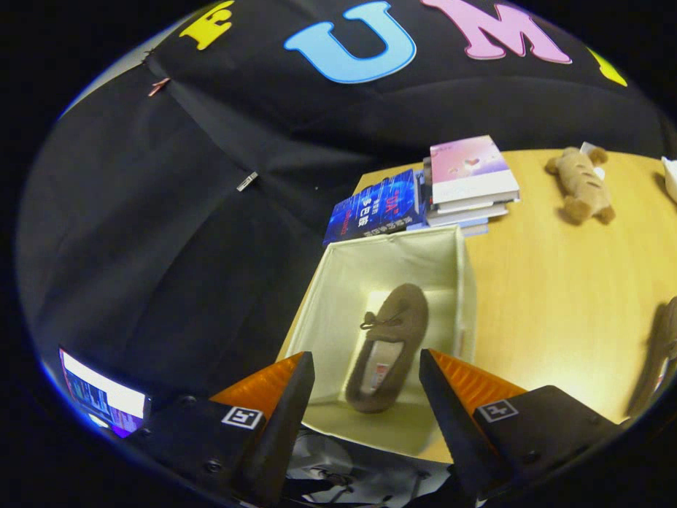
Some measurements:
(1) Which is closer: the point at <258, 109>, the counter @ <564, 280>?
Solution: the counter @ <564, 280>
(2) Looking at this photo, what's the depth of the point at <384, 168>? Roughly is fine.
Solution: 821 millimetres
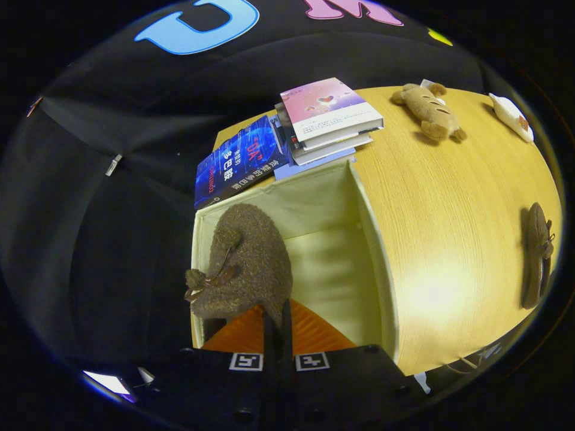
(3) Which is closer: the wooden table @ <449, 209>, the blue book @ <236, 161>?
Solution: the wooden table
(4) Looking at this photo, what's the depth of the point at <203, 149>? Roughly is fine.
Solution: 789 millimetres
